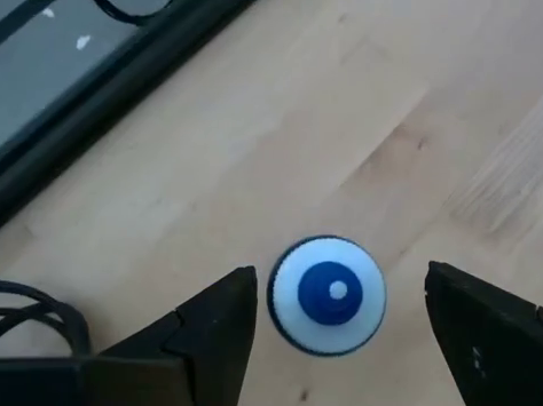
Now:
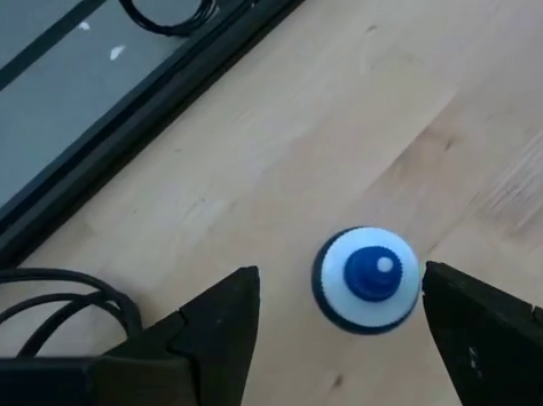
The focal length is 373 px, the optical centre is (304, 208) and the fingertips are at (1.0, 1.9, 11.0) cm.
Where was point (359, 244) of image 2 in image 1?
[314, 259]
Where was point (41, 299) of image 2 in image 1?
out of view
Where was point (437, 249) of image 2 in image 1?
[407, 255]
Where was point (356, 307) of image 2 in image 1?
[312, 331]
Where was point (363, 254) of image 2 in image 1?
[318, 272]
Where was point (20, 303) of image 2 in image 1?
out of view
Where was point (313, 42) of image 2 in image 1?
[280, 32]
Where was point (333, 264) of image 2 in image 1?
[287, 282]
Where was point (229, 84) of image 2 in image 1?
[190, 76]
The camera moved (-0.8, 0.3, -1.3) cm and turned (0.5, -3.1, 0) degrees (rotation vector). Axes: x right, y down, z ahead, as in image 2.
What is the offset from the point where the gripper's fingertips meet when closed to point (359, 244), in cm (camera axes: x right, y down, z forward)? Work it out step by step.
Match in image 1: (314, 259)
Lens distortion: small
Without the rotation = (314, 259) rotated by (-0.5, 3.1, 0) degrees = (334, 262)
Disparity in x = 334 - 359 = -25 px
Pixels from centre = 334 - 304 = 30 px
Depth = (focal length * move right - pixels from centre * move ahead) / disparity = (373 * (-0.8) - 30 * (-1.3)) / (-25) = (-298.4 - (-39)) / (-25) = -259.4 / (-25) = 10.4 cm
Right of the camera = (x - centre x) * depth / focal length = (359 - 304) * 10.4 / 373 = 1.5 cm
Down from the camera = (y - centre y) * depth / focal length = (244 - 208) * 10.4 / 373 = 1.0 cm
Offset = (right, down, depth) - fingertips = (1.5, 1.0, 10.4) - (1.0, 1.9, 11.0) = (0.5, -0.9, -0.6) cm
If I closed now, would that point be between the fingertips? maybe
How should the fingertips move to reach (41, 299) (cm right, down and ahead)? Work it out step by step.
Match in image 1: out of view, so can't triangulate
Estimated depth: about 18.6 cm
Right of the camera: about -13.3 cm
Down from the camera: about 4.6 cm
Offset = (right, down, depth) - fingertips = (-13.3, 4.6, 18.6) - (1.0, 1.9, 11.0) = (-14.3, 2.7, 7.6) cm
If I closed now, would that point be between the fingertips? no
